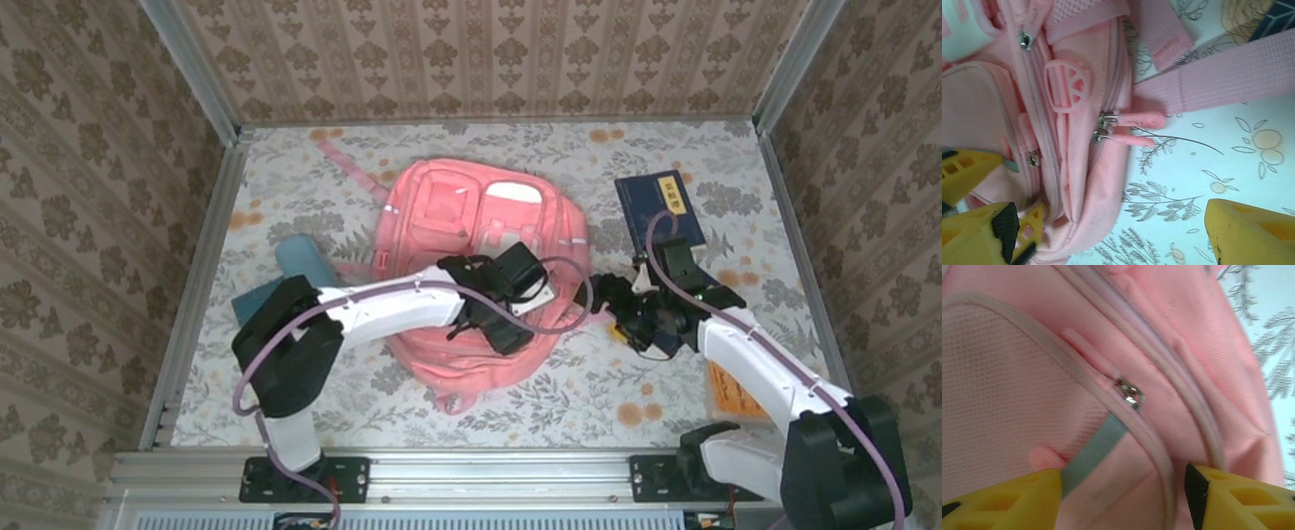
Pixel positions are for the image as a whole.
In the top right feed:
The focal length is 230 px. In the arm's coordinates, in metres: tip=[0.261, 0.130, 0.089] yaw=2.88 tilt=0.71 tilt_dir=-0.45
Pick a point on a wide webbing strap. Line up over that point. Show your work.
Wide webbing strap: at (1224, 79)
Going straight down, the gripper lands at: (1186, 147)
Offset right in the image: about 0.018 m
Offset up in the image: about 0.045 m
Image right, in the arm's axes = (cos(yaw), sin(yaw)) = (cos(2.88), sin(2.88)) = (-0.966, 0.259)
Image up, in the arm's axes = (-sin(yaw), cos(yaw)) = (-0.259, -0.966)
Move = offset right * image right + offset up * image up = 0.018 * (-0.966, 0.259) + 0.045 * (-0.259, -0.966) = (-0.029, -0.039) m
Goal = tip + move = (0.261, 0.130) + (-0.029, -0.039) = (0.232, 0.091) m
Distance to move = sqrt((-0.029)^2 + (-0.039)^2) = 0.049 m
Lined up to begin with (within 0.02 m)? 0.049 >= 0.02, so no
